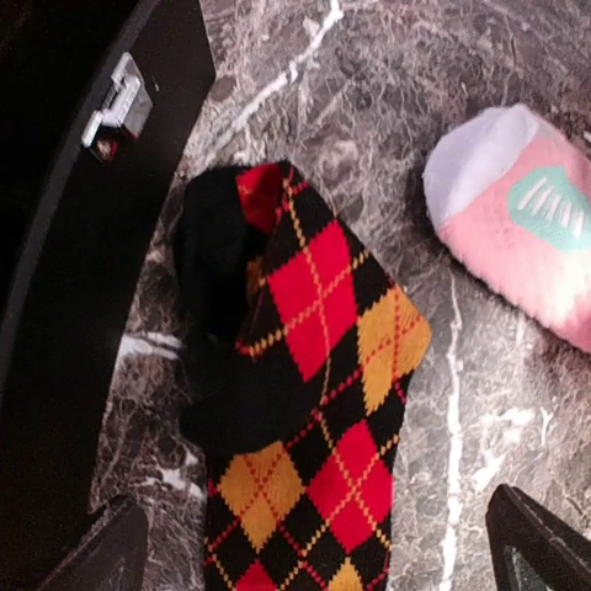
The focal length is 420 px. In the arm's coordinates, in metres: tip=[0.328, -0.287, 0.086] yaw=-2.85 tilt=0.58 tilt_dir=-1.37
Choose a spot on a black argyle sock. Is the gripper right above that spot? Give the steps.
Black argyle sock: at (305, 406)
Where the gripper would land: (308, 464)
Error right in the picture ≈ -0.001 m
Error up in the picture ≈ 0.025 m
Picture right, in the arm's axes = (cos(yaw), sin(yaw)) = (cos(-2.85), sin(-2.85)) = (-0.958, -0.287)
Picture up, in the arm's axes = (-sin(yaw), cos(yaw)) = (0.287, -0.958)
Move = error right · picture right + error up · picture up = -0.001 · (-0.958, -0.287) + 0.025 · (0.287, -0.958) = (0.008, -0.024) m
Target = tip + move = (0.328, -0.287) + (0.008, -0.024) = (0.336, -0.311) m
Distance to move = √(0.008² + (-0.024)²) = 0.025 m
Lined up (within 0.02 m)? 0.025 ≥ 0.02, so no
